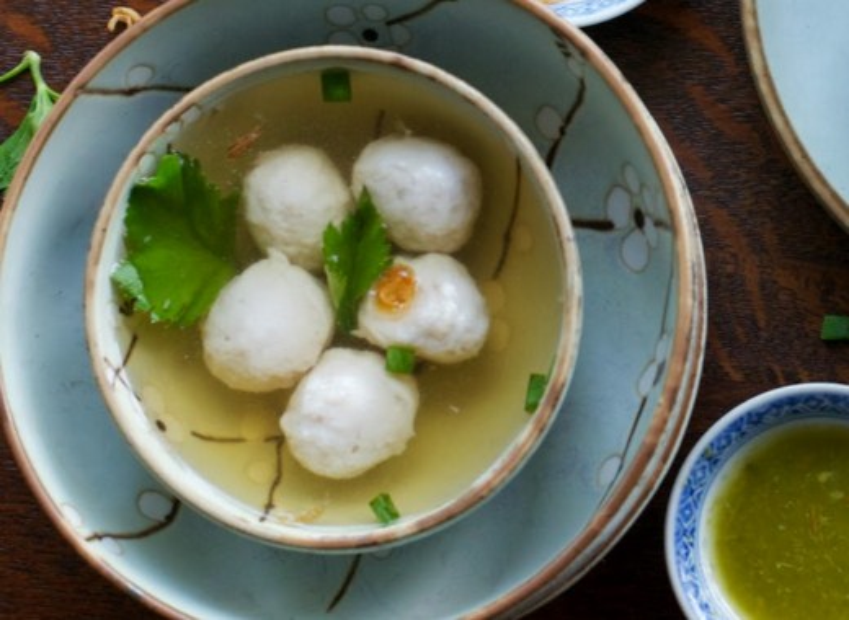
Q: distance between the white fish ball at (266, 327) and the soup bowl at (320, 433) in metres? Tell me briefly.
0.032m

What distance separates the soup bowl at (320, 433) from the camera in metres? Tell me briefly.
I'd estimate 0.537m.

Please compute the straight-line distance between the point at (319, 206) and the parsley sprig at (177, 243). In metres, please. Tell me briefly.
Around 0.039m, point to point.

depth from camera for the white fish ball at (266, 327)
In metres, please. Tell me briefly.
Maybe 0.542m.

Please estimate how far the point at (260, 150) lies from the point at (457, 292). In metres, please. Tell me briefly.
My estimate is 0.067m.

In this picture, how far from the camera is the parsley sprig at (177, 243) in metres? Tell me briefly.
The depth is 0.543m.

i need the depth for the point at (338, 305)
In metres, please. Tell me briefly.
Approximately 0.549m.

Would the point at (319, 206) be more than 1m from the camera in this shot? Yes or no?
no

